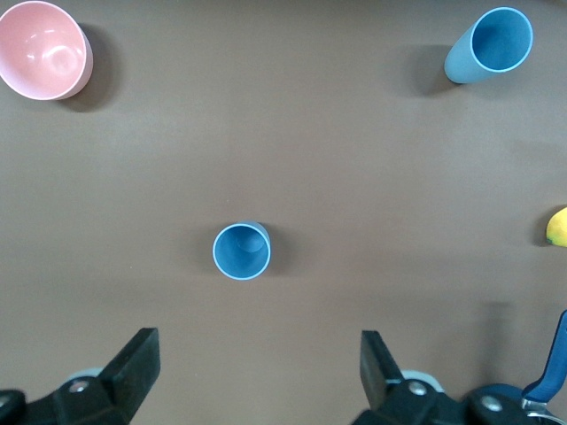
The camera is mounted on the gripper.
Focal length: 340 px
how far is it point 151,95 to point 121,129
Give it in cm. Leave out the unit.
7.4
Find the depth of point 82,244. Give it in cm. Leave out the unit.
57.9
I'd like the distance from the camera to point 323,318. Give it in cm. Leave out the unit.
58.7
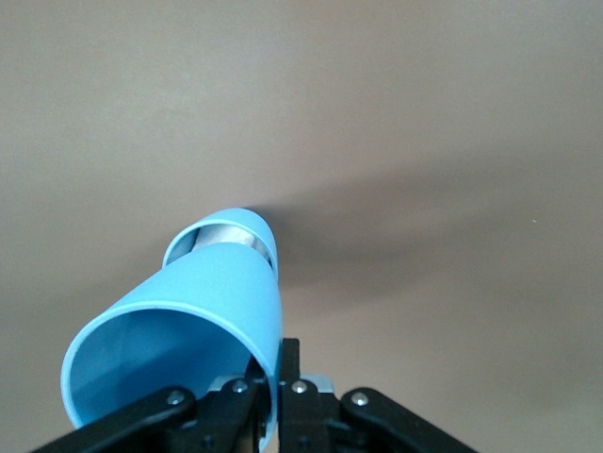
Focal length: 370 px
how far is it point 107,91 to point 87,200
Give it in cm. Leave out the unit.
10.2
Find the depth of point 367,427. Give it in cm. Leave out the unit.
10.0
I'd like the distance from the camera to point 501,392. Give it in cm. Leave out the unit.
40.1
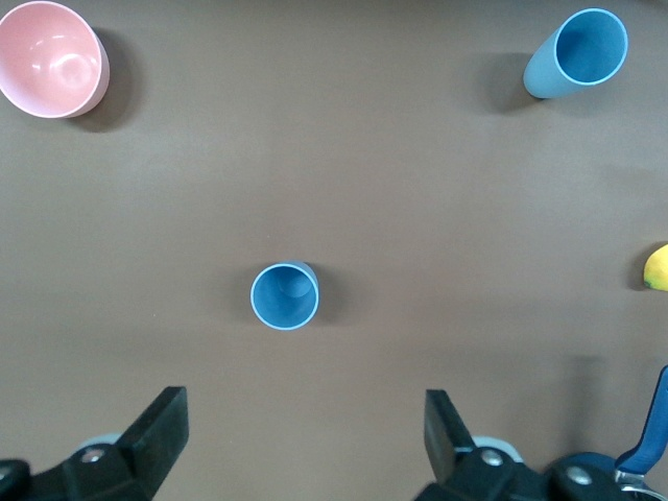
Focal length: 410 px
how far is it point 605,143 to point 376,316
Give it in cm. Leave out the unit.
39.2
Find the depth of point 376,316. Give it in cm. Leave out the unit.
57.7
I'd like the distance from the camera to point 599,351. Give it in cm. Leave out the unit.
57.6
